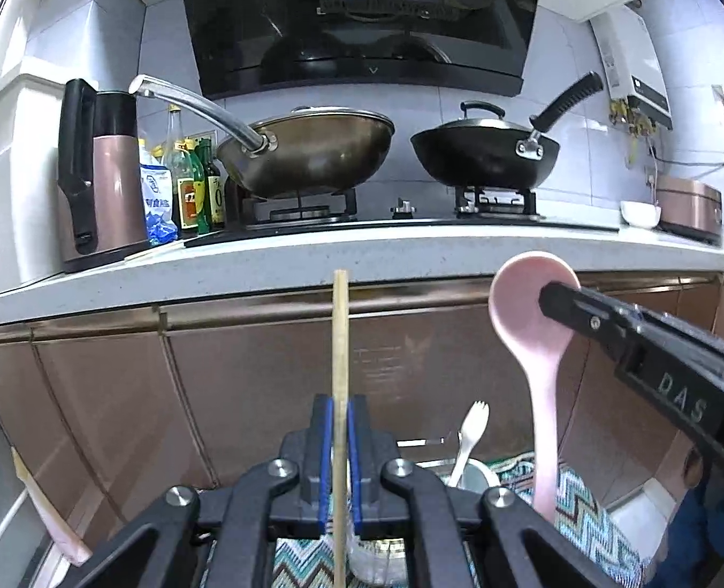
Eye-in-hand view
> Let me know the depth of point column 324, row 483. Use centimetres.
7.5
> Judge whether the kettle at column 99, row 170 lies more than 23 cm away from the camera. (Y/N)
Y
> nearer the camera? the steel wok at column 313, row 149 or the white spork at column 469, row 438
white spork
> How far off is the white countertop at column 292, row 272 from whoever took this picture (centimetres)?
31.3
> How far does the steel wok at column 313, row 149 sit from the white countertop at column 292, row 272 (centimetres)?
25.5
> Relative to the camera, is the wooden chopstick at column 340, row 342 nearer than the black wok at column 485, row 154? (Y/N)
Y
